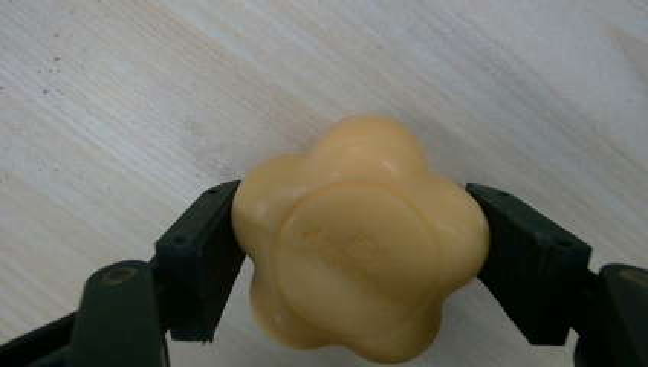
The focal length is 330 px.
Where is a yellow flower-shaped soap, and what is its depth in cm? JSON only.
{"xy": [361, 230], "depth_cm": 6.6}
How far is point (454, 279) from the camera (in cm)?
6.9
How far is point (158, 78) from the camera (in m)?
0.111
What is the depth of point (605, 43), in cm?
9.7
